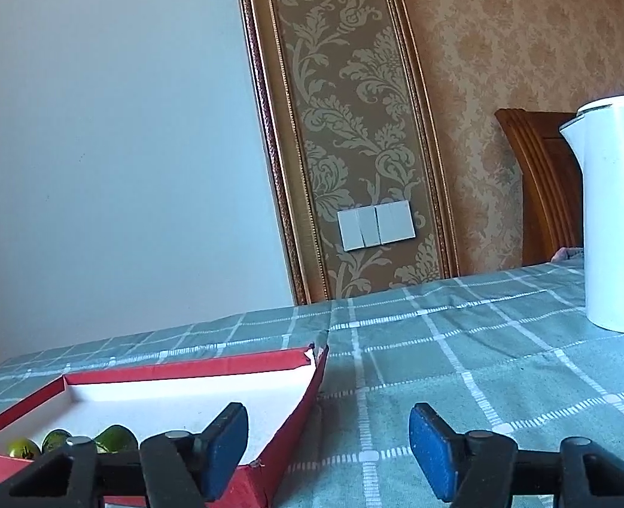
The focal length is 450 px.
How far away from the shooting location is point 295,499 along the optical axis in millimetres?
233

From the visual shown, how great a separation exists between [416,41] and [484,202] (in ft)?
1.530

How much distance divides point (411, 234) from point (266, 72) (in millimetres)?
494

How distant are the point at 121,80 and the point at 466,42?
90.8 centimetres

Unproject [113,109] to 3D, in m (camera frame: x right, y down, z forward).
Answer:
(-0.465, -0.349, 0.950)

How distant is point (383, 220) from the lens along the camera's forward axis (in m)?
1.005

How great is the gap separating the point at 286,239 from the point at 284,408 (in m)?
0.620

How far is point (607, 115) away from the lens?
1.144 feet

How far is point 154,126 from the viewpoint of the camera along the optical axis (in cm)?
96.3

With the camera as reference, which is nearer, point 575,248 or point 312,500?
point 312,500

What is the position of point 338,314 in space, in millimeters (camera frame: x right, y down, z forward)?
(39, 88, 646)

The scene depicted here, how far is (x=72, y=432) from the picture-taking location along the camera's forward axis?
14.53 inches

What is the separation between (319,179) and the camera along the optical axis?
975 millimetres

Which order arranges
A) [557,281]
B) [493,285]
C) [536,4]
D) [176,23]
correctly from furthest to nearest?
1. [536,4]
2. [176,23]
3. [493,285]
4. [557,281]

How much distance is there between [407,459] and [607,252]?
0.293m

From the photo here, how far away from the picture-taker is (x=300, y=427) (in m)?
0.300

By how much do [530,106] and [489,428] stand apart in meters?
1.174

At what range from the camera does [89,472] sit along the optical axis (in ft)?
0.233

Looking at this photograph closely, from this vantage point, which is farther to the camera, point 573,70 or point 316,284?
point 573,70

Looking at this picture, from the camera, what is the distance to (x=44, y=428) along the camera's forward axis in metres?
0.387

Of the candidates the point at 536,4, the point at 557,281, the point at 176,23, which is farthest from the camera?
the point at 536,4

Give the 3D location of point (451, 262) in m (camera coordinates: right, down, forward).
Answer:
(0.336, 0.017, 1.047)

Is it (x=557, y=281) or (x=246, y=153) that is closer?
(x=557, y=281)
